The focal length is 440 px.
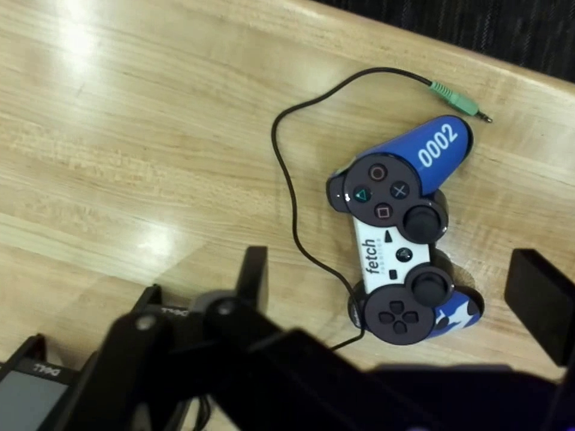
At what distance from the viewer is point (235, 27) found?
0.946 ft

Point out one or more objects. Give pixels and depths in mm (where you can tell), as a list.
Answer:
- thumbsticks (423,222): 259 mm
- thin cord (293,209)
- rounded handle (433,149): 261 mm
- controller (394,242): 276 mm

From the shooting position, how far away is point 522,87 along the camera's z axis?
27.6cm

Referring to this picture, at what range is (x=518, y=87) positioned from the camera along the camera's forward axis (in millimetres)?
276

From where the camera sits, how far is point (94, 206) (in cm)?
34.4

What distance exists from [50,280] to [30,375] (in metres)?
0.079

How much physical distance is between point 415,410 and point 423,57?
0.255 metres

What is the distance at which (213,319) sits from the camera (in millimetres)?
109

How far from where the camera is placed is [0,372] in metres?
0.327

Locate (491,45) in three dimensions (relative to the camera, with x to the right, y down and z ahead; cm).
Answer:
(48.0, -40.1, 101.3)

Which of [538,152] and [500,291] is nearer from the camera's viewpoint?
[538,152]

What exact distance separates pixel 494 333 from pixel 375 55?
0.229m

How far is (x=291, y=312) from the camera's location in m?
0.351

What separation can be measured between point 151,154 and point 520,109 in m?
0.256

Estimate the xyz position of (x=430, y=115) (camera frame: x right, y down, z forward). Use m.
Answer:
(0.096, -0.067, 0.289)

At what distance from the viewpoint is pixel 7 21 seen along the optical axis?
308 millimetres

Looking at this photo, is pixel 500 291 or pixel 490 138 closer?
pixel 490 138

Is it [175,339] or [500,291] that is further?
[500,291]
